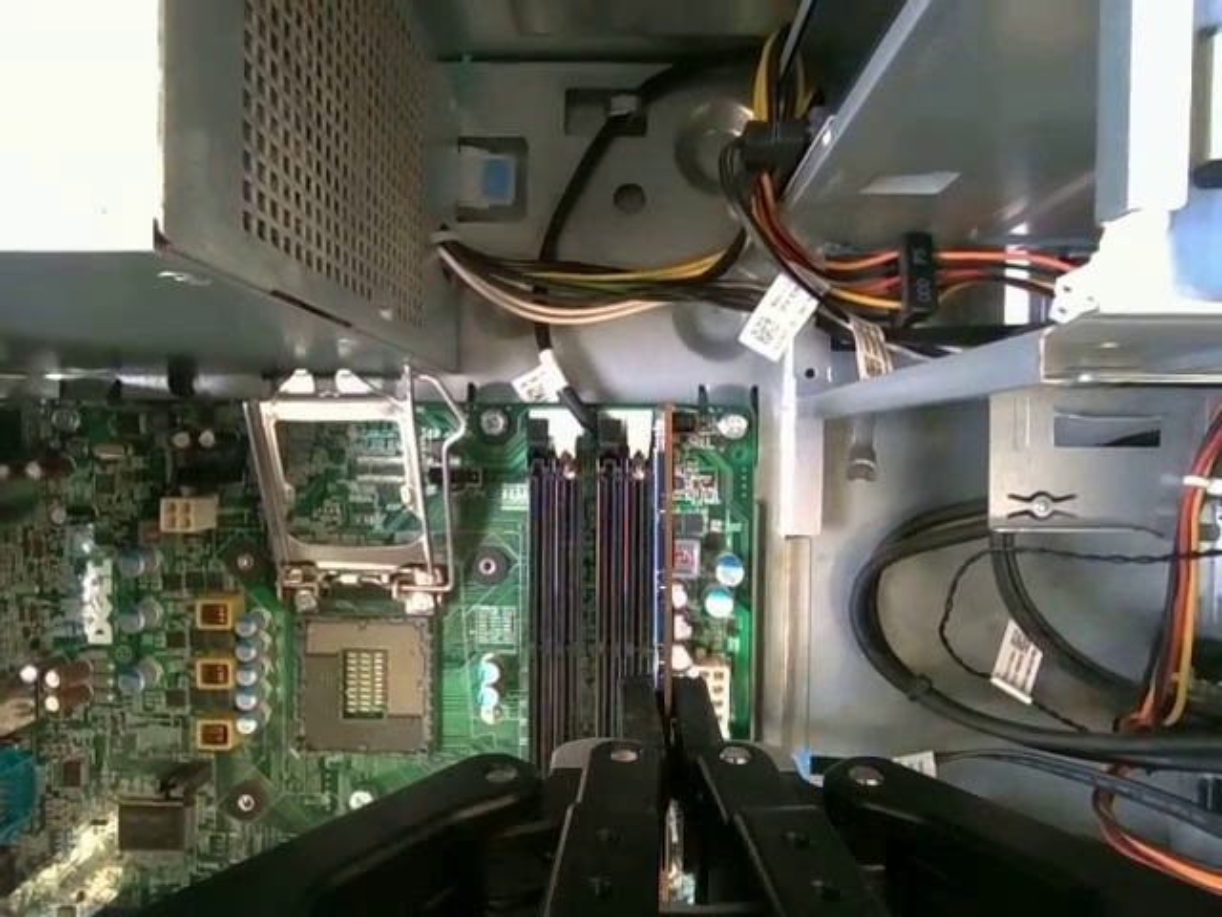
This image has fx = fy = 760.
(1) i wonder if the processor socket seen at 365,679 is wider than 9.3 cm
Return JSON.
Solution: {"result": false}
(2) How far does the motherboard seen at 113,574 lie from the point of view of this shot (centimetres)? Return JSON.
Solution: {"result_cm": 23.3}
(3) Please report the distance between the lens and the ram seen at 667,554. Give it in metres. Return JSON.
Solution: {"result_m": 0.221}
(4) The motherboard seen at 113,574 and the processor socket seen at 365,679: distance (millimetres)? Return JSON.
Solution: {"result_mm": 86}
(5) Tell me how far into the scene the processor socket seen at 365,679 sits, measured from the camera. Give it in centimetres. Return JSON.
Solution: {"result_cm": 23.1}
